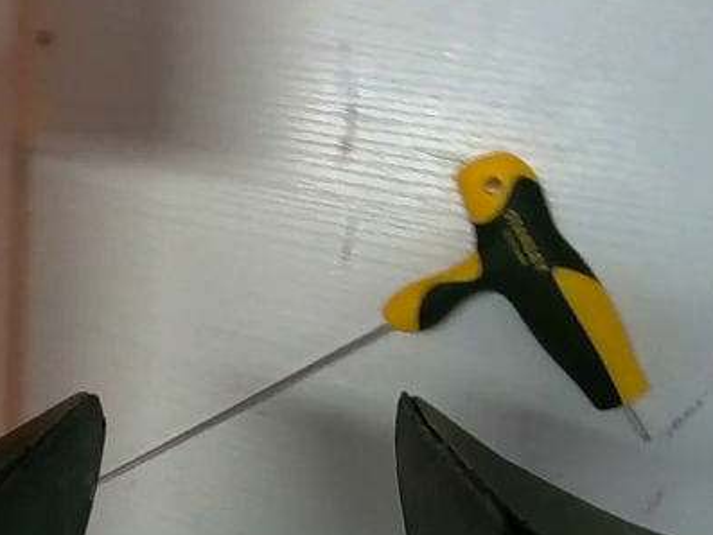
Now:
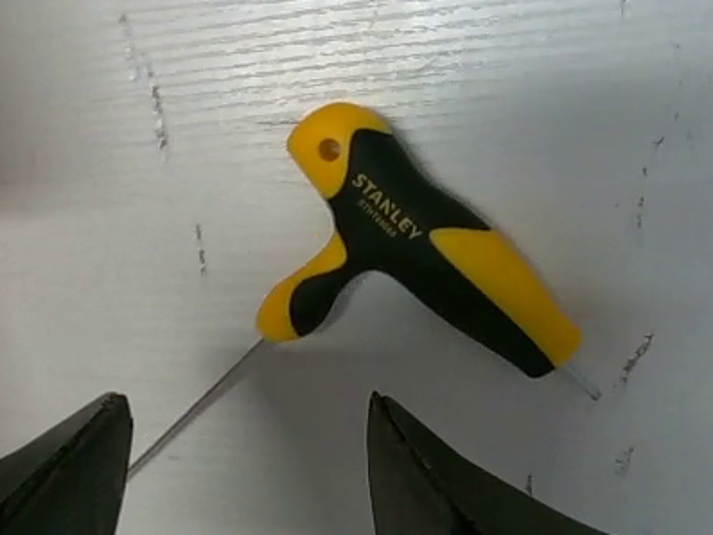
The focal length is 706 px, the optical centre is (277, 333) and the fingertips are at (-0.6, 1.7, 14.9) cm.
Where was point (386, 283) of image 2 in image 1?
[501, 304]
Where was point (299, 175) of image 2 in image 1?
[452, 202]
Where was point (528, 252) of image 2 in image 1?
[619, 309]
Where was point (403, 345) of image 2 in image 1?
[494, 359]
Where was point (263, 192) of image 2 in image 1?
[417, 209]
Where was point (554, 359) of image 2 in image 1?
[623, 397]
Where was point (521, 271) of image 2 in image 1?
[613, 321]
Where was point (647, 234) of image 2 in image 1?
out of view
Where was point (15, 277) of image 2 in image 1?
[172, 224]
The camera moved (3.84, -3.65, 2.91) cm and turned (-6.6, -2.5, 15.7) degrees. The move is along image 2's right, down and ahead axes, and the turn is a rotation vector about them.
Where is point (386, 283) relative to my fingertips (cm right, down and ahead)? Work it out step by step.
Match in image 1: (501, 304)
Lens distortion: small
Corrected for the turn = (501, 304) rotated by (6.6, 2.5, -15.7) degrees = (511, 156)
Shift in y = 156 - 283 = -127 px
Pixels from centre = 156 - 333 = -177 px
Depth = (focal length * move down - pixels from centre * move ahead) / shift = (706 * (-3.65) - (-177) * 2.91) / (-127) = (-2576.9 - (-515.07)) / (-127) = -2061.83 / (-127) = 16.2 cm
Right of the camera = (x - centre x) * depth / focal length = (386 - 277) * 16.2 / 706 = 2.5 cm
Down from the camera = (y - centre y) * depth / focal length = (283 - 333) * 16.2 / 706 = -1.1 cm
Offset = (right, down, depth) - fingertips = (2.5, -1.1, 16.2) - (-0.6, 1.7, 14.9) = (3.1, -2.8, 1.3) cm
If I closed now, would that point be between the fingertips? no
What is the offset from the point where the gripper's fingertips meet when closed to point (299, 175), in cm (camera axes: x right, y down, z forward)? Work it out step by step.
Match in image 1: (452, 202)
Lens distortion: small
Corrected for the turn = (452, 202) rotated by (6.6, 2.5, -15.7) degrees = (436, 65)
Shift in x = 436 - 299 = 137 px
Pixels from centre = 436 - 277 = 159 px
Depth = (focal length * move right - pixels from centre * move ahead) / shift = (706 * 3.84 - 159 * 2.91) / 137 = (2711.04 - 462.69) / 137 = 2248.35 / 137 = 16.4 cm
Right of the camera = (x - centre x) * depth / focal length = (299 - 277) * 16.4 / 706 = 0.5 cm
Down from the camera = (y - centre y) * depth / focal length = (175 - 333) * 16.4 / 706 = -3.7 cm
Offset = (right, down, depth) - fingertips = (0.5, -3.7, 16.4) - (-0.6, 1.7, 14.9) = (1.1, -5.4, 1.5) cm
If I closed now, would that point be between the fingertips? no
